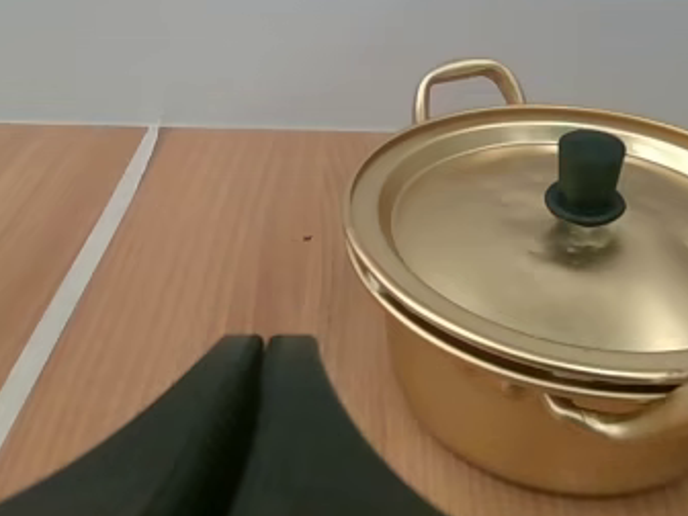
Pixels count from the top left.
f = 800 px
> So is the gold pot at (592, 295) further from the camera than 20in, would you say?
no
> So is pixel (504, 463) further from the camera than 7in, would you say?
yes
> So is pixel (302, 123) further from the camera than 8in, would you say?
yes
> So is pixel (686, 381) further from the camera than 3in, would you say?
yes
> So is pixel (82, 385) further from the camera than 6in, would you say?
yes
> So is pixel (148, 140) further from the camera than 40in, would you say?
no
